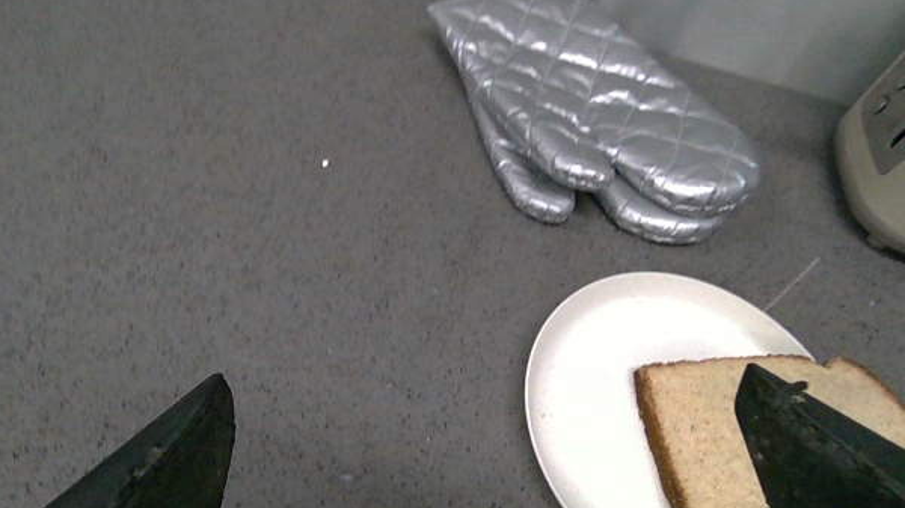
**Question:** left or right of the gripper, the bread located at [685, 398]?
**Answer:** Right

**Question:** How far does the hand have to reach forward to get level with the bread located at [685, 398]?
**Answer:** 17.9 cm

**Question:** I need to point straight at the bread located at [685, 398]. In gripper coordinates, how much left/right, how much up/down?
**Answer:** Right 13.8 cm and down 15.9 cm

